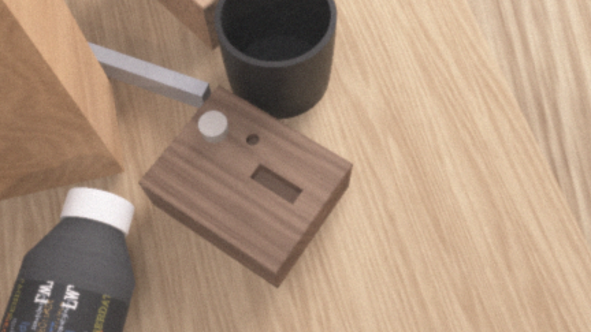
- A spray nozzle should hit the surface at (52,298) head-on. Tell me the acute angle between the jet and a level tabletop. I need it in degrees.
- 84 degrees.
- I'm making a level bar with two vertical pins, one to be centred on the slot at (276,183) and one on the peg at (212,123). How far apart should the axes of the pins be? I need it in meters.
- 0.040 metres.
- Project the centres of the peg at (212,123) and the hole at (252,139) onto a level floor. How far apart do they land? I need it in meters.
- 0.019 metres.
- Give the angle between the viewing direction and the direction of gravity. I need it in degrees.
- 25 degrees.
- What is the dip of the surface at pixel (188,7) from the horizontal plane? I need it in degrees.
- 89 degrees.
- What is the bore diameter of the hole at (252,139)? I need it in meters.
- 0.006 metres.
